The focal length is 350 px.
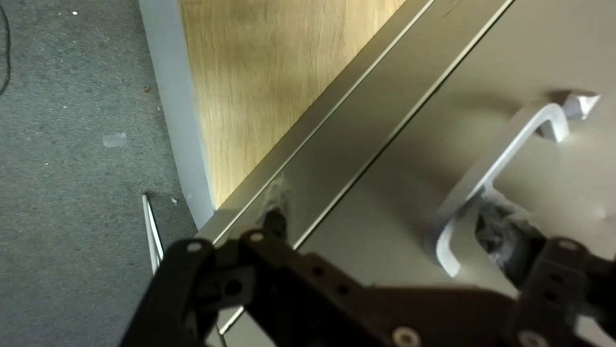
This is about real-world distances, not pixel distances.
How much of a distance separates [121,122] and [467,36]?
1.120 metres

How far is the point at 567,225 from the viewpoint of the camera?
0.494 ft

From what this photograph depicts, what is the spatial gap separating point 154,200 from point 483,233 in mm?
1261

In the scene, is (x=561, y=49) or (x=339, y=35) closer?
(x=561, y=49)

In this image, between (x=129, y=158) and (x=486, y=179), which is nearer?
(x=486, y=179)

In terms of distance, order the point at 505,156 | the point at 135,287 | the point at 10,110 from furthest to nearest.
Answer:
the point at 135,287
the point at 10,110
the point at 505,156

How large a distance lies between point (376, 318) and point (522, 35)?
21.7cm

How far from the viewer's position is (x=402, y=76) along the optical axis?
0.892 feet

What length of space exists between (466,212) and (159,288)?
0.129m

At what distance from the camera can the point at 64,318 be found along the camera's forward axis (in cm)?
126.3

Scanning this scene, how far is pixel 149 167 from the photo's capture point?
1206mm

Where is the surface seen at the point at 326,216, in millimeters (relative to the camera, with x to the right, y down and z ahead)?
(13, 29, 244)

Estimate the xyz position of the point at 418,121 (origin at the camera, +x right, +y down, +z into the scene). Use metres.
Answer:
(0.073, -0.035, 0.233)

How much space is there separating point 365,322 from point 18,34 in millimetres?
1229

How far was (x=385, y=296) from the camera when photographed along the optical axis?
0.085 metres

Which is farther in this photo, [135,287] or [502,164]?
[135,287]

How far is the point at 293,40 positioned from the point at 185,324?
304mm

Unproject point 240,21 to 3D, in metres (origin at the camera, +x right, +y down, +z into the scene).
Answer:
(-0.059, -0.132, 0.310)

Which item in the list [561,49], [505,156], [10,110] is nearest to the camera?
[505,156]

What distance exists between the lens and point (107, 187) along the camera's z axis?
46.10 inches

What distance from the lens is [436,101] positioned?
232mm

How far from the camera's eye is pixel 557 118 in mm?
161

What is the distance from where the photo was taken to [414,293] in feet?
0.308
